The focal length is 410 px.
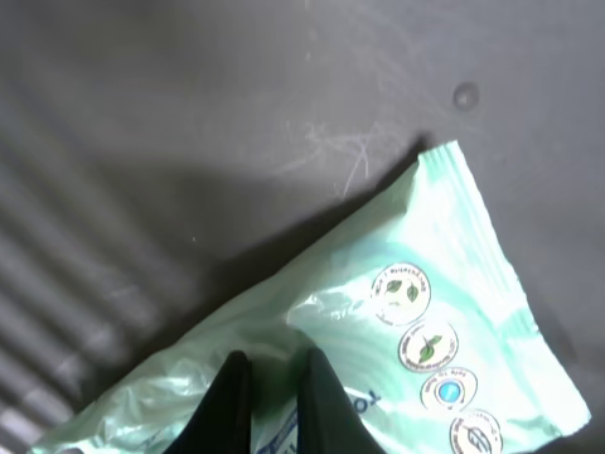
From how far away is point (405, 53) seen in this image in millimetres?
101

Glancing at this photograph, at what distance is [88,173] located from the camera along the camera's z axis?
9.7 centimetres

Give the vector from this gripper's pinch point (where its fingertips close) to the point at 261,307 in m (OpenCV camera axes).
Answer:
(-0.001, -0.015, 0.003)

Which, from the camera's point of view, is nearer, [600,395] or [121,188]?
[121,188]

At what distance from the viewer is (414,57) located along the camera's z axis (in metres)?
0.101

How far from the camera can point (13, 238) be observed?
0.098m

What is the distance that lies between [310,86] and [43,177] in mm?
69

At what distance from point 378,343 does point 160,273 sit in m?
0.058

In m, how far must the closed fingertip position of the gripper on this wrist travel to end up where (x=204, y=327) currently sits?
0.019

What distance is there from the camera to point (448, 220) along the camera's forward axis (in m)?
0.106

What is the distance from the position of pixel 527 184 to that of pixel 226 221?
0.263 ft

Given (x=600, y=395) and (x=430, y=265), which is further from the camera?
(x=600, y=395)

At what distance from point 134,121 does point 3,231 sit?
1.75 inches

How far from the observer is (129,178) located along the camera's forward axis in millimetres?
98

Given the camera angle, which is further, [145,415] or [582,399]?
[582,399]

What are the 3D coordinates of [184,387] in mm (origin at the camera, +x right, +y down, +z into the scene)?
(-29, 39, 98)

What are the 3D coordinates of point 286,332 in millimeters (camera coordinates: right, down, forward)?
(-4, 24, 93)

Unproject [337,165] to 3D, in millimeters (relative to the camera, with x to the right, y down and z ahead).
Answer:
(9, -15, 105)

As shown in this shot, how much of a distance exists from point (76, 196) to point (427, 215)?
87 mm

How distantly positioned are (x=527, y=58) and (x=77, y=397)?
0.492 ft

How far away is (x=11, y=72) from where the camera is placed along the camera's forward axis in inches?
3.46

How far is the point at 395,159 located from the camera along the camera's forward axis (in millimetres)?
107

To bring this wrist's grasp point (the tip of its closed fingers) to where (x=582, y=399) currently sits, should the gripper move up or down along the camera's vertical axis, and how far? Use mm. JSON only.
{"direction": "down", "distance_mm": 19}

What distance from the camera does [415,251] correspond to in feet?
0.334

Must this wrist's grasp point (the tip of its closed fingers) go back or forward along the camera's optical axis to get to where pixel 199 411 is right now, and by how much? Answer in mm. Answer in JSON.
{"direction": "back", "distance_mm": 28}
